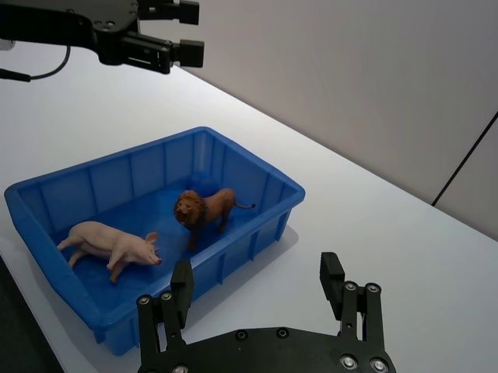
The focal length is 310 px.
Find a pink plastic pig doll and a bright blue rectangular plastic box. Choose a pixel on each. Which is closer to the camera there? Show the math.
Pink plastic pig doll: pixel (113, 246), depth ≈ 29.0 cm
Bright blue rectangular plastic box: pixel (257, 172), depth ≈ 37.7 cm
Depths: 29.0 < 37.7
Answer: pink plastic pig doll
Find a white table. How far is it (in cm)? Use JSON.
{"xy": [373, 210], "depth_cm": 45.2}
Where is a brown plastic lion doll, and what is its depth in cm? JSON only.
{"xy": [203, 212], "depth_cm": 31.8}
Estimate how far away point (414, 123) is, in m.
0.47
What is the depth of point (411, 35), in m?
0.43
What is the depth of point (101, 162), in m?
0.32
